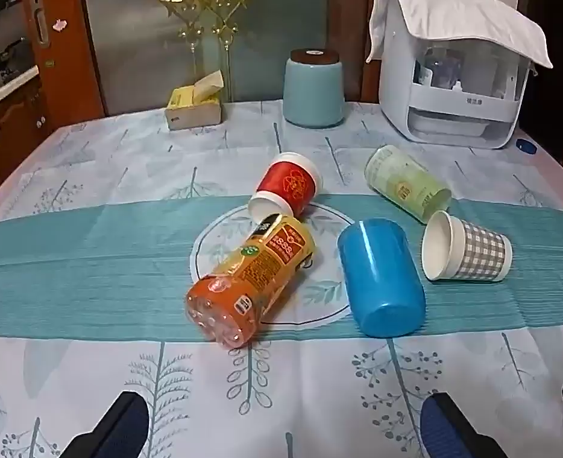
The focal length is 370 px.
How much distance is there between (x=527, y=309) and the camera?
33.9 cm

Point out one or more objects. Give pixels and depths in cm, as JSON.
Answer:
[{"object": "grey-checked paper cup", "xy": [466, 247], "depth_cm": 33.2}, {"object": "tissue box", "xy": [195, 105], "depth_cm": 64.9}, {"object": "orange bottle-like cup", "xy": [252, 279], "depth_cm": 29.9}, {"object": "pale green cup", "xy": [407, 183], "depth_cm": 43.4}, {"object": "red paper cup", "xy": [287, 184], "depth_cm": 41.1}, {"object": "light blue canister", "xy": [314, 87], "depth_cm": 61.5}]

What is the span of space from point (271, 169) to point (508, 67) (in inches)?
19.16

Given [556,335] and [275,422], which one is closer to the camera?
[275,422]

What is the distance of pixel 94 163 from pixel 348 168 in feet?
1.41

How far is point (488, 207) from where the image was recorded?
1.593ft

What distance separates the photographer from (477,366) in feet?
0.95

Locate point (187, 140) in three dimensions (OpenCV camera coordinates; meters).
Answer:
(-0.164, -0.161, 0.634)

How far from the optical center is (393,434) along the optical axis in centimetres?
24.4

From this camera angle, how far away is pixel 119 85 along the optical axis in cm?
76.3

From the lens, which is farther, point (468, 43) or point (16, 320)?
point (468, 43)

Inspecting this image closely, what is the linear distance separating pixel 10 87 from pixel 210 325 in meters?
1.83

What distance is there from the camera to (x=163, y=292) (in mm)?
360

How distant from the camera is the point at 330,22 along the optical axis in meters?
0.73

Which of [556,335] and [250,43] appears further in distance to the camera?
[250,43]

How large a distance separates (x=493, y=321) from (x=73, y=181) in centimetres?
63.0

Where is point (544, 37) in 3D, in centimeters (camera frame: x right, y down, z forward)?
(46.7, -37.9, 48.5)

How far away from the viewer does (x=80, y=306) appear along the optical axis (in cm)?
34.6
